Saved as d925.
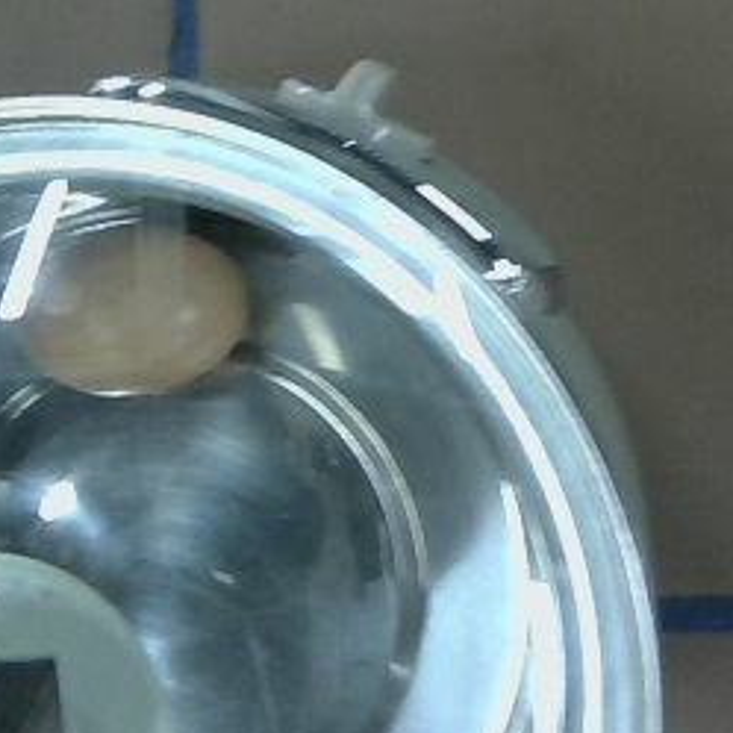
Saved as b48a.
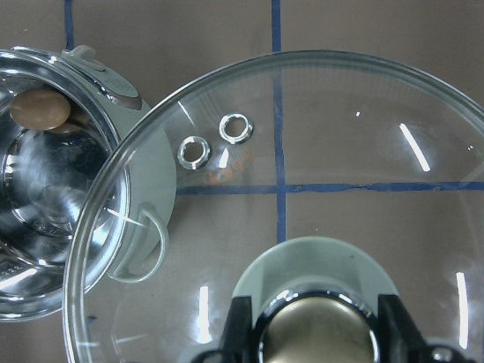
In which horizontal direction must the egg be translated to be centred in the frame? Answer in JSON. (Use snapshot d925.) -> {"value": "right"}
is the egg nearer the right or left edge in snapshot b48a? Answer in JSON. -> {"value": "left"}
